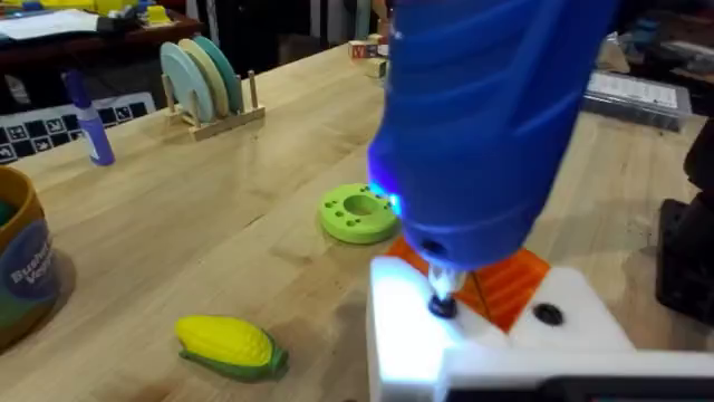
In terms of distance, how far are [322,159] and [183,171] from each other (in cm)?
18.1

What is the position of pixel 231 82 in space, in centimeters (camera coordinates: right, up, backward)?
(-17.6, 17.6, -58.3)

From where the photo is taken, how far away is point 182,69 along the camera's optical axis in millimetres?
551

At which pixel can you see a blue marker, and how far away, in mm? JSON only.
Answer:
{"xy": [90, 121], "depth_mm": 495}

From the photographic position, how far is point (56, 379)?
0.966ft

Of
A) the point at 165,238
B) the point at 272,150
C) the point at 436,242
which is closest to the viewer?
the point at 436,242

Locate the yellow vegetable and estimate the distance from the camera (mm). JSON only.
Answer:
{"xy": [229, 342], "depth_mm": 295}

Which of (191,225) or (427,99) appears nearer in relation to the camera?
(427,99)

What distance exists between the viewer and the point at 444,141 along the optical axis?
107 millimetres

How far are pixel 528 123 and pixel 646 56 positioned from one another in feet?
5.892

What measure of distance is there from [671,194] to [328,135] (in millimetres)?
478

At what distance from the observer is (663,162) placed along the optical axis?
612 mm

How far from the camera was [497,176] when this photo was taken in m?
0.110

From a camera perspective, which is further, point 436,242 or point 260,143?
point 260,143

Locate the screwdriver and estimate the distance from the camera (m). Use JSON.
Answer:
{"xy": [490, 123], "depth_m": 0.102}

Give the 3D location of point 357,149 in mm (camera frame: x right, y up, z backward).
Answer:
(5, 82, -591)

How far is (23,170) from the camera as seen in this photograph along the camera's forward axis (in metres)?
0.502

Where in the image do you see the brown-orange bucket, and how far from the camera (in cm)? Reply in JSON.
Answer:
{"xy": [20, 274], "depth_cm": 29.2}

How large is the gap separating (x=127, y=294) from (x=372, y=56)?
0.762 meters

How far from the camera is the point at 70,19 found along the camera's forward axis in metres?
1.294

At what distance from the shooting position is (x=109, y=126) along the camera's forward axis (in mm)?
1429
